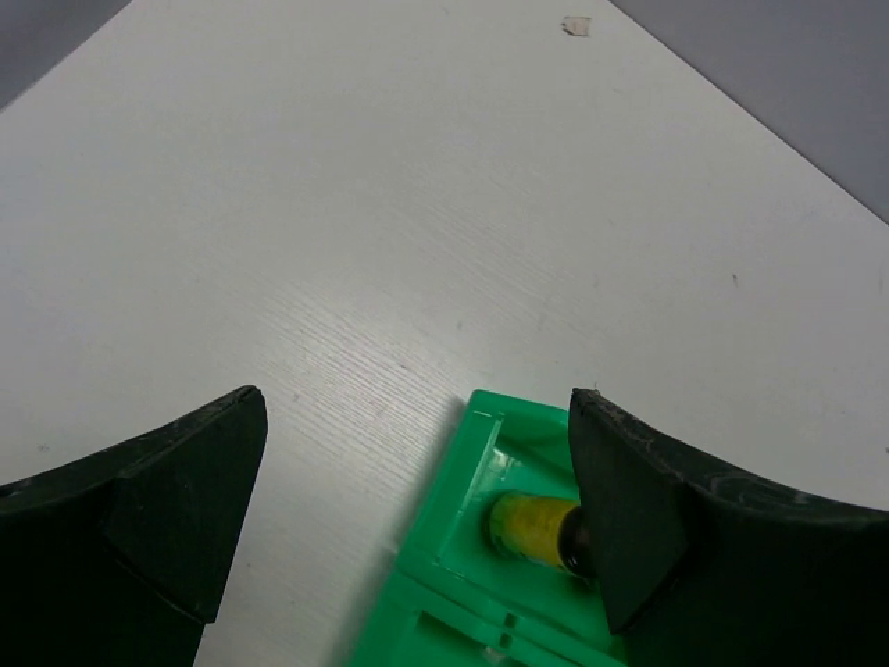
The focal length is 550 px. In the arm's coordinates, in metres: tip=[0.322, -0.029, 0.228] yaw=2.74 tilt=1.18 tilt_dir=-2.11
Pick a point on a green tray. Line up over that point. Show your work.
Green tray: at (459, 605)
Going straight down, the gripper lands at: (322, 450)
Error right in the image ≈ 0.068 m
Error up in the image ≈ -0.083 m
Image right, in the arm's axes = (cos(yaw), sin(yaw)) = (cos(2.74), sin(2.74)) = (-0.920, 0.391)
Image up, in the arm's axes = (-sin(yaw), cos(yaw)) = (-0.391, -0.920)
Move = error right × image right + error up × image up = 0.068 × (-0.920, 0.391) + (-0.083) × (-0.391, -0.920) = (-0.030, 0.103) m
New position = tip + move = (0.322, -0.029) + (-0.030, 0.103) = (0.292, 0.074) m
Length of the move = √((-0.030)² + 0.103²) = 0.107 m
Lined up before the move (within 0.02 m)? 0.107 ≥ 0.02, so no
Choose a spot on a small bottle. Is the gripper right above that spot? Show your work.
Small bottle: at (538, 528)
Going straight down, the gripper lands at: (322, 450)
Error right in the image ≈ 0.109 m
Error up in the image ≈ -0.044 m
Image right, in the arm's axes = (cos(yaw), sin(yaw)) = (cos(2.74), sin(2.74)) = (-0.920, 0.391)
Image up, in the arm's axes = (-sin(yaw), cos(yaw)) = (-0.391, -0.920)
Move = error right × image right + error up × image up = 0.109 × (-0.920, 0.391) + (-0.044) × (-0.391, -0.920) = (-0.083, 0.083) m
New position = tip + move = (0.322, -0.029) + (-0.083, 0.083) = (0.239, 0.054) m
Length of the move = √((-0.083)² + 0.083²) = 0.117 m
Lined up (within 0.02 m)? 0.117 ≥ 0.02, so no
